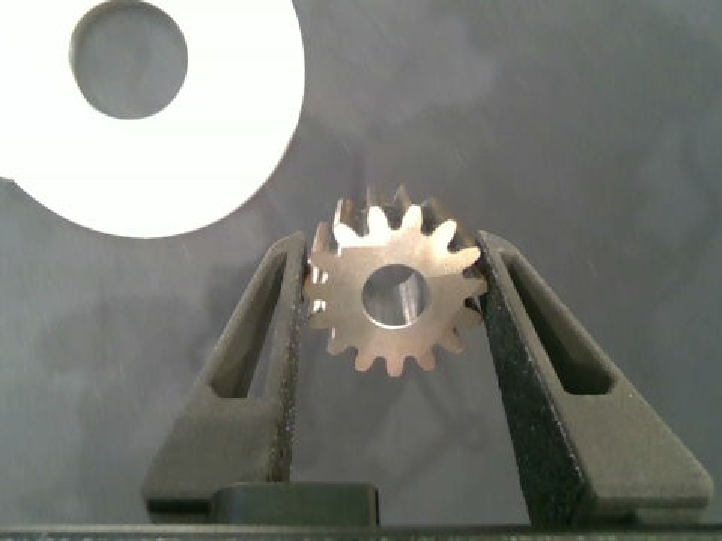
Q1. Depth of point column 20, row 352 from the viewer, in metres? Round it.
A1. Somewhere near 0.22m.

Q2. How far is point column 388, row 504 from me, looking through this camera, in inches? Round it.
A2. About 10in from the camera.

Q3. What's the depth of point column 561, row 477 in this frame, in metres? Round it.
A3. Point column 561, row 477 sits about 0.07m away.

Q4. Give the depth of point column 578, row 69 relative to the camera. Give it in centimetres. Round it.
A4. It's roughly 22cm from the lens.

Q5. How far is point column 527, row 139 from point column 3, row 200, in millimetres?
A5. I get 235mm.

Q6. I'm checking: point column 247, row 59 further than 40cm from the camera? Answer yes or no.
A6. no

